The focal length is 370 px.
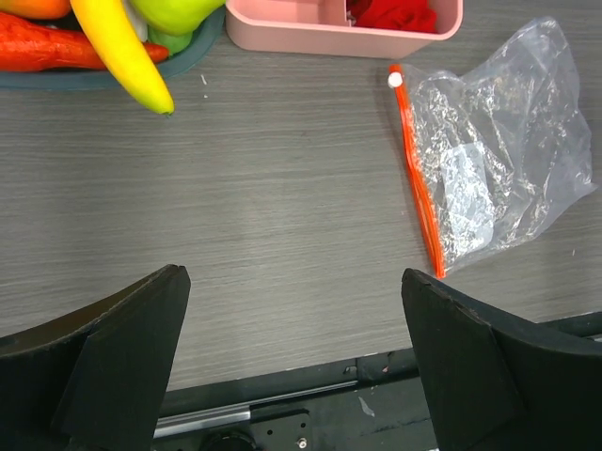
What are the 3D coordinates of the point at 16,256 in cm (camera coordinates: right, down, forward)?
(-27.8, 2.9, 35.6)

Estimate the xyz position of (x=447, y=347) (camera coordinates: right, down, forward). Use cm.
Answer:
(4.1, 3.4, 10.3)

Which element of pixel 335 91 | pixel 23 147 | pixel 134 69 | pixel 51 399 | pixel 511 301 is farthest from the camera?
pixel 511 301

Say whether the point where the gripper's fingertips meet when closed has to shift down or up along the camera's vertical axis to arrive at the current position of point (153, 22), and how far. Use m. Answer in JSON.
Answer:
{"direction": "up", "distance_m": 0.181}

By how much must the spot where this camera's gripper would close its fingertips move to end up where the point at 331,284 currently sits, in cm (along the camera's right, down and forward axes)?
(3.9, 4.9, 29.0)

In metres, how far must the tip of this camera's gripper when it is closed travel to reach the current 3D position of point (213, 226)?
0.268

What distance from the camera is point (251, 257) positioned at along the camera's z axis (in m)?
0.413

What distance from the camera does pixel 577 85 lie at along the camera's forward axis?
46.9cm

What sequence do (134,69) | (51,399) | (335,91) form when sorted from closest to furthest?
(51,399) → (134,69) → (335,91)

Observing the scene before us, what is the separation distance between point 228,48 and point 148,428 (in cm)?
37.8

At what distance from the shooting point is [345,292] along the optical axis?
445 millimetres

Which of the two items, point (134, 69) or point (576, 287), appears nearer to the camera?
point (134, 69)

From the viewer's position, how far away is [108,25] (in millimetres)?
258

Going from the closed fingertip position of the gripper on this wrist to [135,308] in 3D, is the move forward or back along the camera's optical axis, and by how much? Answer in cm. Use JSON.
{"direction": "back", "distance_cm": 5.0}

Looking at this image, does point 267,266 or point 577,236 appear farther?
point 577,236

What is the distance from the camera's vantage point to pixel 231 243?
0.407 metres

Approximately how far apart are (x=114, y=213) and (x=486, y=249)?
0.448 metres

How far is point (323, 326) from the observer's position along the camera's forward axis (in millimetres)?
441

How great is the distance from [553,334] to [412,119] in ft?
1.260

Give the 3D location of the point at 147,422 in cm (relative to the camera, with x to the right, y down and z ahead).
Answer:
(-4.6, 5.8, 10.9)

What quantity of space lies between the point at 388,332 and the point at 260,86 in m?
0.331

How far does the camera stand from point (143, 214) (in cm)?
38.2

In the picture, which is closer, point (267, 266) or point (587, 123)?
point (267, 266)

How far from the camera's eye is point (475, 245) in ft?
1.538

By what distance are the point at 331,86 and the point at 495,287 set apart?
1.127 feet

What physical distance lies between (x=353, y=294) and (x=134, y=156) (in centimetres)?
28.9

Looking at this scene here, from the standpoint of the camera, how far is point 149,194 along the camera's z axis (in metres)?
0.382
